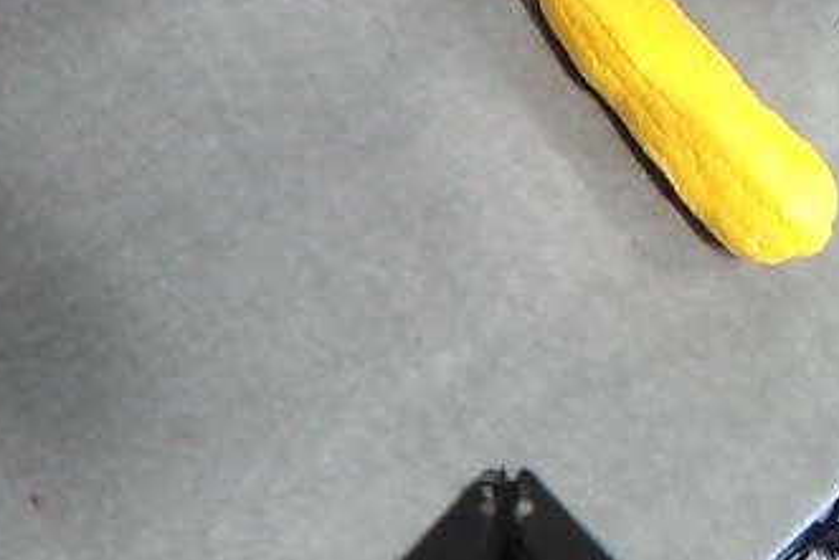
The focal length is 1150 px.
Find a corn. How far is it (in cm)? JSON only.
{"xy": [683, 97], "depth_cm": 37.5}
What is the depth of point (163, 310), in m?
0.309
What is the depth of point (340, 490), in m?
0.317
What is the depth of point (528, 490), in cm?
12.3
